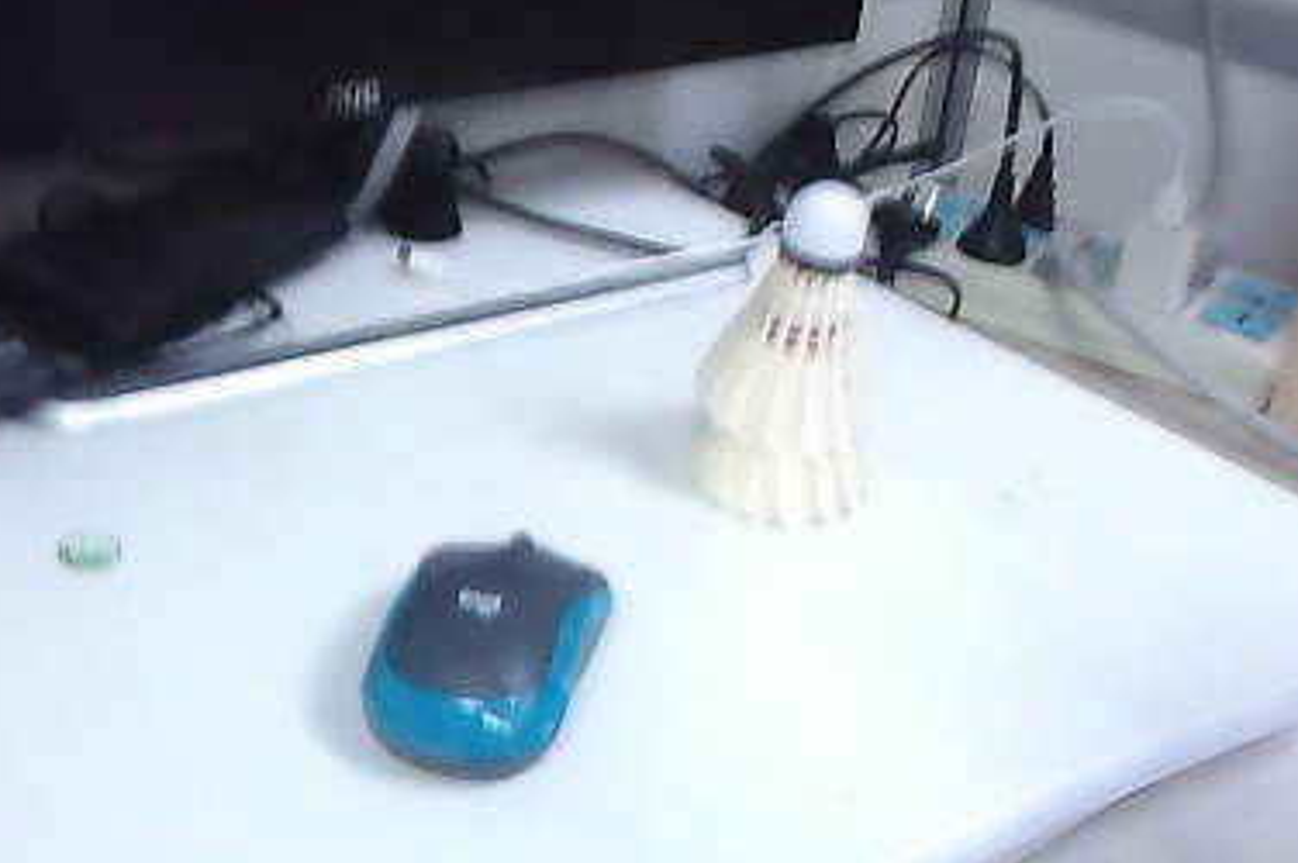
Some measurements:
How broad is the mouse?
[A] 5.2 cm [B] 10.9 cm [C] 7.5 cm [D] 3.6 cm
[A]

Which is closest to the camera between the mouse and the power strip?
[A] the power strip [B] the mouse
[B]

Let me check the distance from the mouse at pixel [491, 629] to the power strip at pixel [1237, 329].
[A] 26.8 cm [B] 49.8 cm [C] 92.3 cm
[B]

